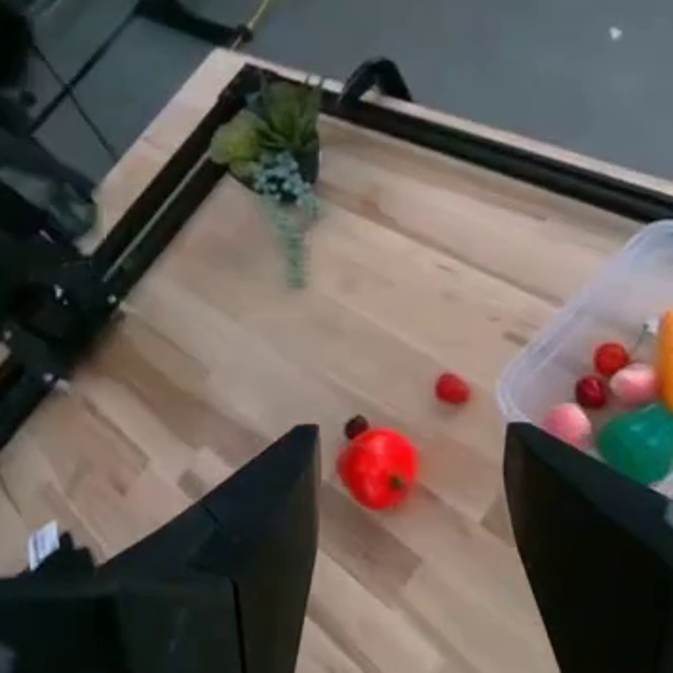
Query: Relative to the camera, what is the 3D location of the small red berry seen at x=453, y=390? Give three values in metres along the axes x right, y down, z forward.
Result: (0.071, 0.038, 0.481)
